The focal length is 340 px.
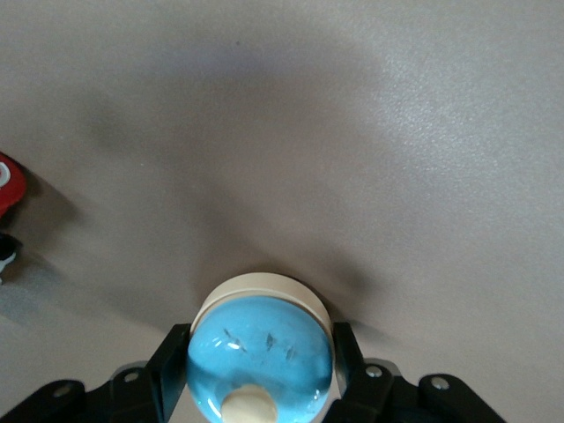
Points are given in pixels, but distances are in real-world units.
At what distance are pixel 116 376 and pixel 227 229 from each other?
65 millimetres

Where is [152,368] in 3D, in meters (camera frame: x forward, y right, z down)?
(0.118, -0.046, 0.054)

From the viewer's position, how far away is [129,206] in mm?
142

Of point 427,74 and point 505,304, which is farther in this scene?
point 505,304

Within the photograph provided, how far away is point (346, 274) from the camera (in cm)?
14.5

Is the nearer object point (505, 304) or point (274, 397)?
point (274, 397)

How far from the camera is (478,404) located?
94 mm

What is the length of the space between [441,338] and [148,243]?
0.136 metres

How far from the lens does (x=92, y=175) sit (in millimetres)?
139

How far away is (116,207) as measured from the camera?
0.468ft

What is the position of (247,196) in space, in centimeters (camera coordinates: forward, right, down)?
(13.7, -1.5, -0.6)

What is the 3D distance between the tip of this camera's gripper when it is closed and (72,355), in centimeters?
9.8

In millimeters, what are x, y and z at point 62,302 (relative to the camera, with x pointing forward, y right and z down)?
(161, -106, 43)

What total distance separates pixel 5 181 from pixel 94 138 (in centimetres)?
3.7

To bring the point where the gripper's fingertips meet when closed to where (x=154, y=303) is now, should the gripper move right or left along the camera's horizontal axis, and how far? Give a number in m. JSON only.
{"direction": "left", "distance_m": 0.049}

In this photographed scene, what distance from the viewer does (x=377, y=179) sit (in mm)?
131

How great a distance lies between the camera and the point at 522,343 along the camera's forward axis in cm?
14.9

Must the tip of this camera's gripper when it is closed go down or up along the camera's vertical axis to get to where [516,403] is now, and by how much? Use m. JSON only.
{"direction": "down", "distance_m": 0.030}

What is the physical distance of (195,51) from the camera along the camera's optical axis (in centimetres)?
12.1

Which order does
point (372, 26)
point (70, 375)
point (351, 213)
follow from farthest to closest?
point (70, 375)
point (351, 213)
point (372, 26)

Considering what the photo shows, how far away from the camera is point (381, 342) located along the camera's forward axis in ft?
0.506

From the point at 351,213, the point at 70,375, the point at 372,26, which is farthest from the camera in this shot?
the point at 70,375

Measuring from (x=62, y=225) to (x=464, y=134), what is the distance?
16.8 cm

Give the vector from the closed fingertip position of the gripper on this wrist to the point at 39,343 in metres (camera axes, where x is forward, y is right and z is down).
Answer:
(0.007, -0.113, 0.006)

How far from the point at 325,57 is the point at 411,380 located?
147mm

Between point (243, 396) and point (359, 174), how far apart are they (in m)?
0.089
